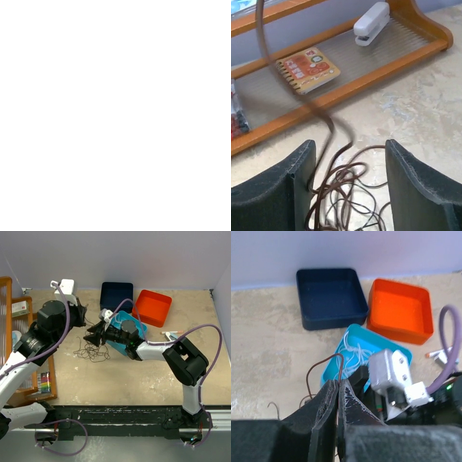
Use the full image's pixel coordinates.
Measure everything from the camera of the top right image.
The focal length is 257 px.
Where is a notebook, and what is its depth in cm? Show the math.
Location: (308, 70)
Opposite edges: (287, 79), (327, 58)
Span in pixels = √((327 - 287)² + (79 - 58)²) = 45 px
Actual span ≈ 8.0 cm
Depth = focal length × actual span / span in pixels = 257 × 8.0 / 45 = 45.7 cm
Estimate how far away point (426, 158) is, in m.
0.329
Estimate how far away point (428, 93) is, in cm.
40.2
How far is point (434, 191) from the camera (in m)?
0.074
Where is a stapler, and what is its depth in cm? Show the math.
Location: (371, 22)
Opposite edges: (363, 14), (380, 31)
Span in pixels = √((380 - 363)² + (31 - 14)²) = 24 px
Actual span ≈ 4.5 cm
Depth = focal length × actual span / span in pixels = 257 × 4.5 / 24 = 48.2 cm
